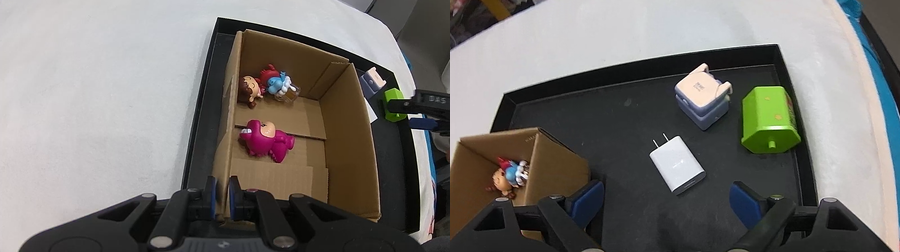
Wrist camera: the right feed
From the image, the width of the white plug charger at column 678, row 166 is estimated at 3.6 centimetres.
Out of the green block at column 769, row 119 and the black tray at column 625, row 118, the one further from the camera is the black tray.
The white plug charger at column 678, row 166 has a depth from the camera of 23.7 centimetres.
